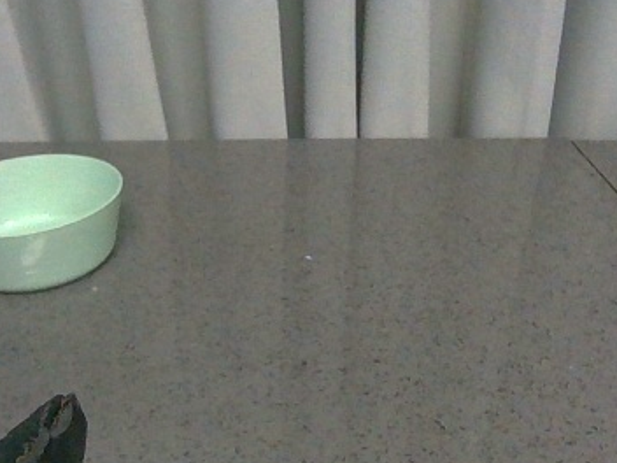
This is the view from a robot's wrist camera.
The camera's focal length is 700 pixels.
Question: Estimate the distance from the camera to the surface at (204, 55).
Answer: 63.2cm

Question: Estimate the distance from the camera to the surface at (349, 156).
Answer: 59.7cm

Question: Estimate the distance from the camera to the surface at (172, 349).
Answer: 36.5cm

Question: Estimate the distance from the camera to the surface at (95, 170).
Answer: 46.8cm

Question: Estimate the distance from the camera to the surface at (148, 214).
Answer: 50.4cm

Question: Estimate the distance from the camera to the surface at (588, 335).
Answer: 37.8cm

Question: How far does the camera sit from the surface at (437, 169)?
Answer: 57.6cm

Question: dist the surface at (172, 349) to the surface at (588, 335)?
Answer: 22.3cm

